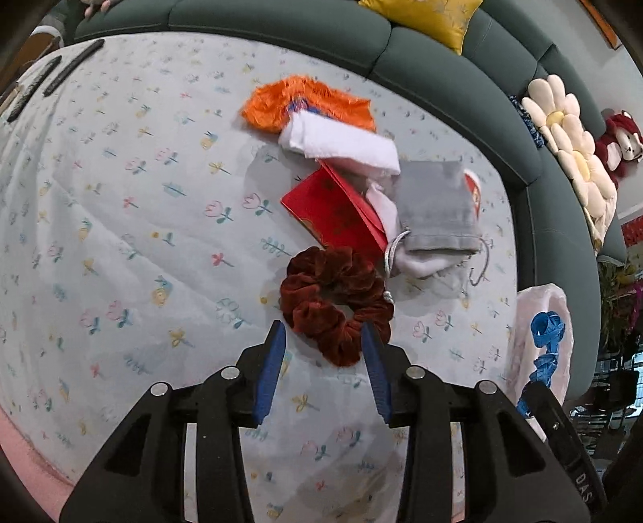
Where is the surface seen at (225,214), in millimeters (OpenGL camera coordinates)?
(-74, 36, -177)

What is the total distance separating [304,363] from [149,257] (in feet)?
0.45

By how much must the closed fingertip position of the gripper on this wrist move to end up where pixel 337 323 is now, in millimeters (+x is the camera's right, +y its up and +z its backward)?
(10, -5, -24)

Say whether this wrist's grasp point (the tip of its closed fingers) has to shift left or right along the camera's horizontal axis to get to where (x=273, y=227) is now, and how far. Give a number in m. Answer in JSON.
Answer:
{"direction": "left", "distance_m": 0.038}

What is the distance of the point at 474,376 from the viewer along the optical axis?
0.20 metres

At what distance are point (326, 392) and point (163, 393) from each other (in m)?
0.13

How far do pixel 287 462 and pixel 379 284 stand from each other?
0.15m

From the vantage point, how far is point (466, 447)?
0.170 feet

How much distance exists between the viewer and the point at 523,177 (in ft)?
2.07

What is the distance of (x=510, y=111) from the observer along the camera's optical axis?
1.929ft

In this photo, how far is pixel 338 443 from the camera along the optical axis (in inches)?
6.05

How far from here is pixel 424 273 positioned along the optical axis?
17.5 cm

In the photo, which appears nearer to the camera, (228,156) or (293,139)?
(293,139)

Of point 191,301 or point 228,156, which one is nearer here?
point 191,301

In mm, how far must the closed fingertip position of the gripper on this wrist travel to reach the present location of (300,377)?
59

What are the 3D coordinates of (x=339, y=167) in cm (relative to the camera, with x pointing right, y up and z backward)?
(1.4, 7.3, -18.4)

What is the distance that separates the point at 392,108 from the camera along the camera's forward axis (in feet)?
0.91

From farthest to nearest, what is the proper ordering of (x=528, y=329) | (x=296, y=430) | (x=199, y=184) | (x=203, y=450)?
(x=528, y=329)
(x=199, y=184)
(x=296, y=430)
(x=203, y=450)

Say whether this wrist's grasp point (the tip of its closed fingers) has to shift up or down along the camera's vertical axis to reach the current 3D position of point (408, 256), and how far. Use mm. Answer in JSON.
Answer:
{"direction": "up", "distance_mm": 38}

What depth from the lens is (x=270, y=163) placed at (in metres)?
0.20

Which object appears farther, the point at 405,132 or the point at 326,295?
the point at 405,132

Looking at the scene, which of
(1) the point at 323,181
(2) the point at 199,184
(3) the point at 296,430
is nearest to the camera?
(3) the point at 296,430

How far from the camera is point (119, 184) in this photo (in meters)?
0.15

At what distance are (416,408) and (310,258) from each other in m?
0.12

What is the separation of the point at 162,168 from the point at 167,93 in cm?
11.4

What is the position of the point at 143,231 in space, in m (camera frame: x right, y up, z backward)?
(-0.137, 0.022, -0.153)

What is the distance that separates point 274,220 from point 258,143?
0.262 feet
